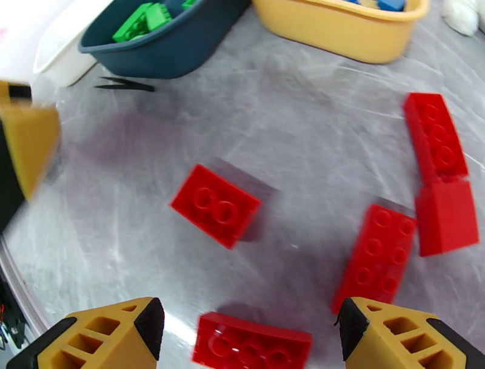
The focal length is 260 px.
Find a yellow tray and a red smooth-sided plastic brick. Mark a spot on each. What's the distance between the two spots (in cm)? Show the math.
Yellow tray: at (359, 32), depth ~ 14.2 cm
Red smooth-sided plastic brick: at (217, 206), depth ~ 14.6 cm
Gap across the image ~ 15.4 cm
Depth gap = 14.6 - 14.2 = 0.4 cm
Straight-line distance = sqrt(gap across the image**2 + depth gap**2) = sqrt(15.4**2 + 0.4**2) = 15.4 cm
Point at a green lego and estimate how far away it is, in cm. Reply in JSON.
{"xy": [157, 14], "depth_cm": 21.4}
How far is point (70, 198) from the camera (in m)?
0.21
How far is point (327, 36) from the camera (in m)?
0.17
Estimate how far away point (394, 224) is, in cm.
12.1
